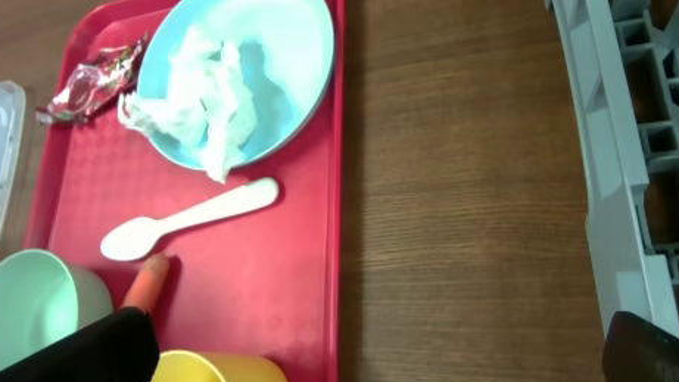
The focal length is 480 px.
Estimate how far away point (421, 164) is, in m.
0.338
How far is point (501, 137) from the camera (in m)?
0.325
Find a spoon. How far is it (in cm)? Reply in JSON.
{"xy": [130, 241], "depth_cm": 38.1}
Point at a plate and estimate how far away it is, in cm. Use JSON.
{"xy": [257, 6], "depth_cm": 42.1}
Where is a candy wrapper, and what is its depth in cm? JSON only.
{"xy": [103, 77], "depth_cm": 44.5}
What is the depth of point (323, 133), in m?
0.368
